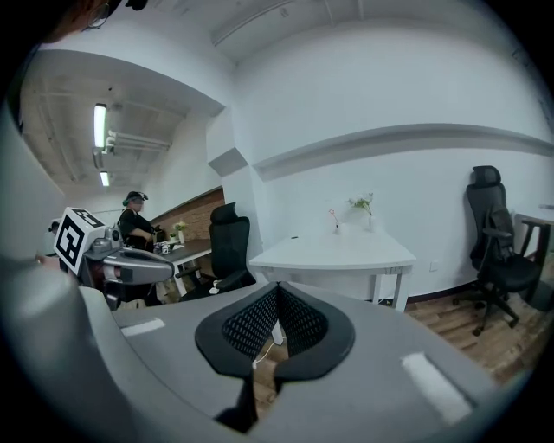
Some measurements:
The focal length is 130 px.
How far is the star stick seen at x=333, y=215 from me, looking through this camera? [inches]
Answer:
40.6
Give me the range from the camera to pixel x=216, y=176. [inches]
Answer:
57.4
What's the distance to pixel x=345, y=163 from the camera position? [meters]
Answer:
0.936
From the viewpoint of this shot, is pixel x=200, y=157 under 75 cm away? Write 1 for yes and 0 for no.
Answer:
0
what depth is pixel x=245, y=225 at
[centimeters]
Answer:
105.1
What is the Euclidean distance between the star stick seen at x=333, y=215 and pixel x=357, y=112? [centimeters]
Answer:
82.7
